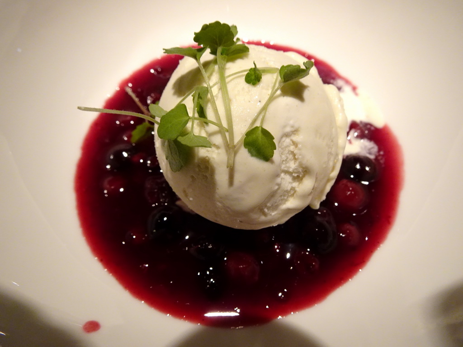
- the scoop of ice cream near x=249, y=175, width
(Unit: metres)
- 0.056 meters.
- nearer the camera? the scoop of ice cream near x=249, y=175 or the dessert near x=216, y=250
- The scoop of ice cream.
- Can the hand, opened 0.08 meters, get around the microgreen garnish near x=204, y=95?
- Yep.
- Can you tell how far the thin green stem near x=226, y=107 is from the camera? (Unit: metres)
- 0.111 meters.
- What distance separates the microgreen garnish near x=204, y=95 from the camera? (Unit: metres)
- 0.114 meters.
